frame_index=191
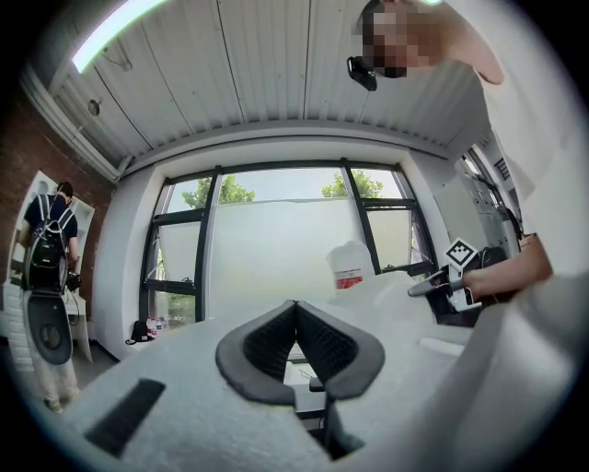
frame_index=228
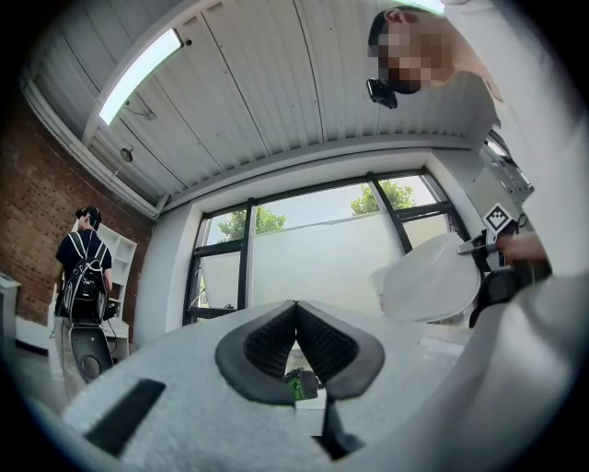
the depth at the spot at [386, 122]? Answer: 1.33 metres
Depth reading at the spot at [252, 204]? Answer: 1.91 metres
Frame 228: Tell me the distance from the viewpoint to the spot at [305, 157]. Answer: 1.59 metres
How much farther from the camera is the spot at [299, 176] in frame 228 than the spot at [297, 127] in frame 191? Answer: 0.32 metres
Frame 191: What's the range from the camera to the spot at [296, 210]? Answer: 1.54 metres
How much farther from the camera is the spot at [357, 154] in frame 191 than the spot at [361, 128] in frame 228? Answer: 0.25 metres
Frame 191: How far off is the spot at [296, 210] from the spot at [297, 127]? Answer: 0.99 metres
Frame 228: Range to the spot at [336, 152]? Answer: 1.55 metres
